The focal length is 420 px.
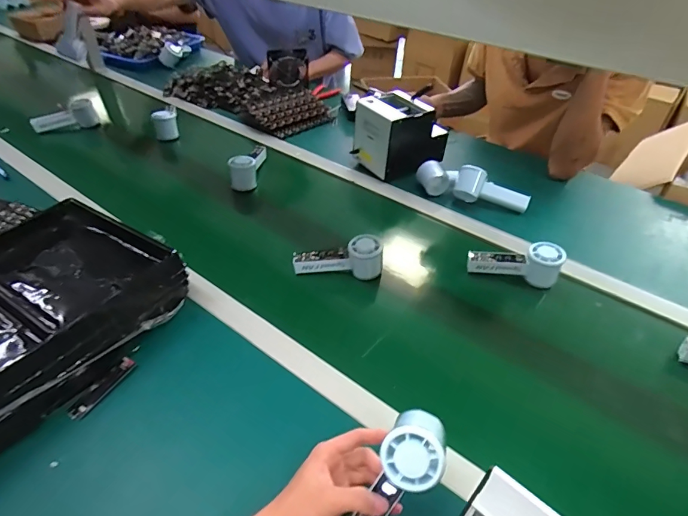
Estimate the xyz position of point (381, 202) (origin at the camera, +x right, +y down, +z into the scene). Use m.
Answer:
(0.088, -0.129, 0.971)

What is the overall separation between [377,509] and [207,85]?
115.0 centimetres

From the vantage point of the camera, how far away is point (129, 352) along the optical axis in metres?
0.588

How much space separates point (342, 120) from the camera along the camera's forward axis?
46.02 inches

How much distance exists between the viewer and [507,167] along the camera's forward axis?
103.2 centimetres

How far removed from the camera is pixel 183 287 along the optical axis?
0.640 meters

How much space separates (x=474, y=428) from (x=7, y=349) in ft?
2.780

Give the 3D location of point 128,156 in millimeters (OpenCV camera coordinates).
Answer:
(-685, -323, 1330)

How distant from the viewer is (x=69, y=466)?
1.592 feet

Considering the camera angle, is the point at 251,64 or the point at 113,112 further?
the point at 113,112

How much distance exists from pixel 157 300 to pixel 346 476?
0.357 m

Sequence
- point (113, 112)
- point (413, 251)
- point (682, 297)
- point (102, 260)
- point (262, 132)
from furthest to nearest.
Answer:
point (113, 112) > point (413, 251) > point (262, 132) > point (682, 297) > point (102, 260)

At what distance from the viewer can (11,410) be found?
485 mm

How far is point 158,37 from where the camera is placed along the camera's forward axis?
142.9 centimetres

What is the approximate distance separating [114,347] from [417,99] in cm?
74.5

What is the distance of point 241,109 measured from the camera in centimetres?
113.6

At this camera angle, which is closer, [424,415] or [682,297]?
[424,415]

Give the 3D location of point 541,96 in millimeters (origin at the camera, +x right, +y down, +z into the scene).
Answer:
(471, -386, 997)

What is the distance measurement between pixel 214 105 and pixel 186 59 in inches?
15.86

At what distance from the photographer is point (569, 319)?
0.719 m

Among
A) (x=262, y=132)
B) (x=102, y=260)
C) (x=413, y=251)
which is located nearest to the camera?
(x=102, y=260)

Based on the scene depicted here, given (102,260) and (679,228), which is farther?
(679,228)

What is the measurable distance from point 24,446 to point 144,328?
18.6 centimetres
